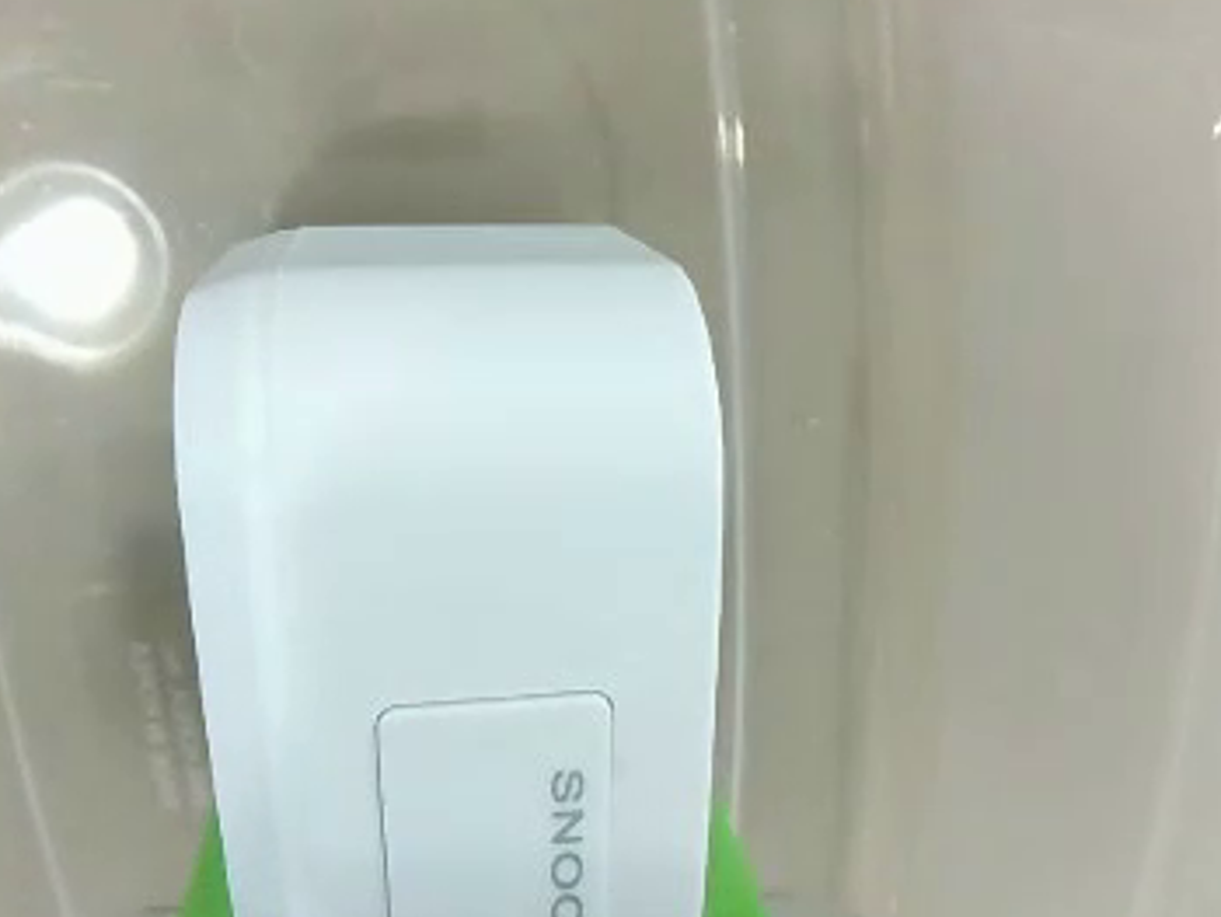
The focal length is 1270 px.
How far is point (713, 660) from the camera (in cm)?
11.3
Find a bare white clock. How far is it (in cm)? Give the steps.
Location: (451, 726)
Opposite edges: (211, 741), (709, 730)
Size in the image = sqrt((709 - 211)**2 + (741 - 730)**2) = 498 px
True size ~ 4.6 cm
Distance from the camera = focal length * true size / size in the image = 1270 * 4.6 / 498 = 11.7 cm
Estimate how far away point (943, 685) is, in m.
0.205
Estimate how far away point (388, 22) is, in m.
0.166
